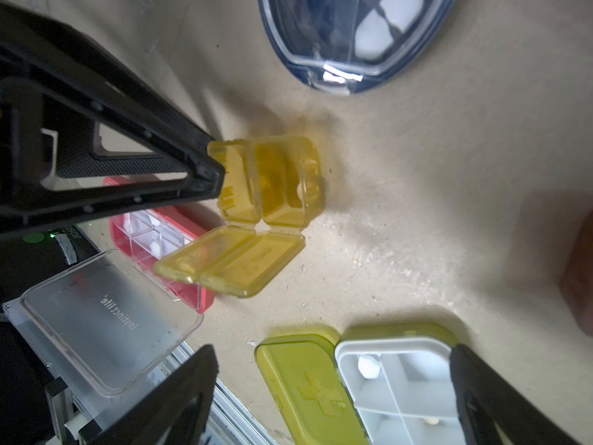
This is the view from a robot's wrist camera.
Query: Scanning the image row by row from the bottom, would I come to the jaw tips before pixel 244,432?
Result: no
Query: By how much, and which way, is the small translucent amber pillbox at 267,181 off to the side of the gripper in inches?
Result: left: 1.3
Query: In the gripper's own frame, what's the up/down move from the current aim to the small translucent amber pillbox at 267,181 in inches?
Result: up: 2.0
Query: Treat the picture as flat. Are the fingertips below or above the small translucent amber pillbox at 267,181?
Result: below
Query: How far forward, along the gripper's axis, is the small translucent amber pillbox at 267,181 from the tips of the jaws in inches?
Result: 2.0
